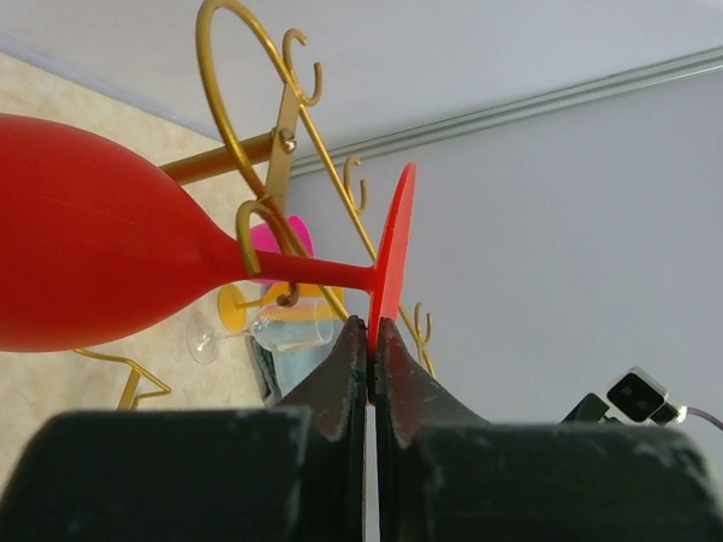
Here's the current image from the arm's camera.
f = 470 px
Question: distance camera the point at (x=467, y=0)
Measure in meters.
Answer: 0.525

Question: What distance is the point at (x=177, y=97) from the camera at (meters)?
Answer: 0.613

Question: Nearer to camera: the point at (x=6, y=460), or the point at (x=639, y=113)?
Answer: point at (x=6, y=460)

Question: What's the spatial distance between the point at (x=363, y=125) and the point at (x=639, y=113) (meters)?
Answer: 0.489

